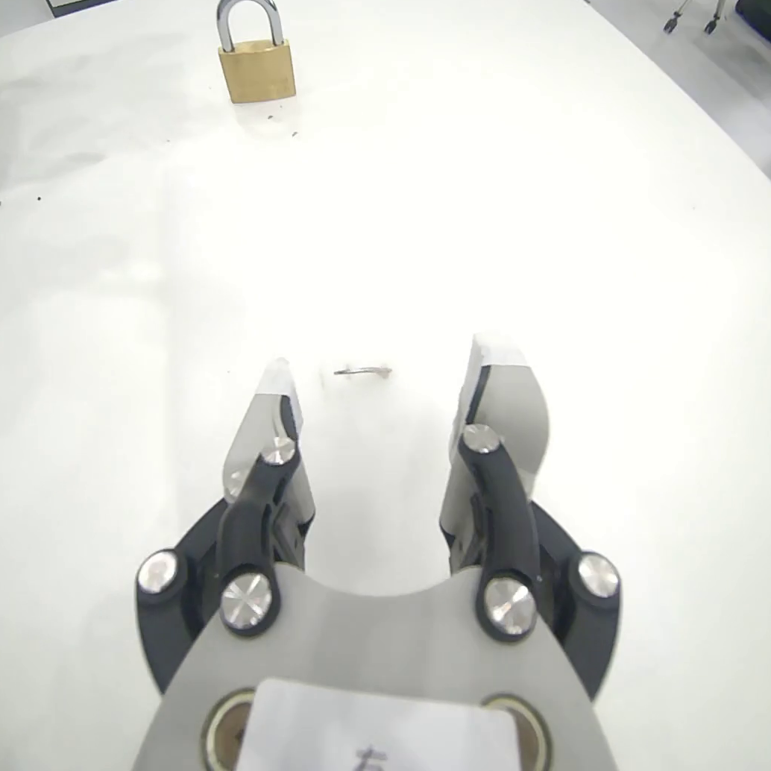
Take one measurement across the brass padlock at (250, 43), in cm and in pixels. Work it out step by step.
Real span: about 4.0 cm
Opposite edges: (220, 47), (283, 39)
Span in pixels = sqrt((283 - 220)^2 + (47 - 39)^2) = 64 px
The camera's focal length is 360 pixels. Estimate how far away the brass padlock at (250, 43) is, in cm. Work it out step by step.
Distance from the camera = focal length * real span / span in pixels = 360 * 4.0 / 64 = 22.5 cm
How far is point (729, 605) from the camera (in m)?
0.146
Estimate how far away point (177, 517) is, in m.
0.147
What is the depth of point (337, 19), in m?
0.282
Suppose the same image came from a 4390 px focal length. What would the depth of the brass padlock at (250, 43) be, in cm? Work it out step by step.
Distance from the camera = focal length * real span / span in pixels = 4390 * 4.0 / 64 = 274.4 cm
